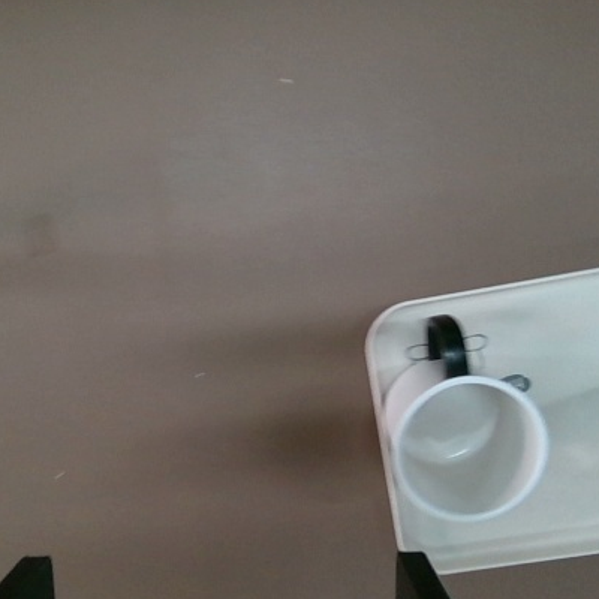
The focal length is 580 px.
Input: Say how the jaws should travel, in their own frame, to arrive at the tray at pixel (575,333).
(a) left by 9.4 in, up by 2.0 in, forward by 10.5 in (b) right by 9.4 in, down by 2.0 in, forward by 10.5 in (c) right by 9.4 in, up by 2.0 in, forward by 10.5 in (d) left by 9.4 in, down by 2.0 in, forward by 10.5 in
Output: (c)
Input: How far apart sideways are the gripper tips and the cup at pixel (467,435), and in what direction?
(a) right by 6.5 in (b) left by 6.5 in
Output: (a)
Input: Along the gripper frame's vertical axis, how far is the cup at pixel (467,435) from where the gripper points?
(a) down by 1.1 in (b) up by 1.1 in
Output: (a)
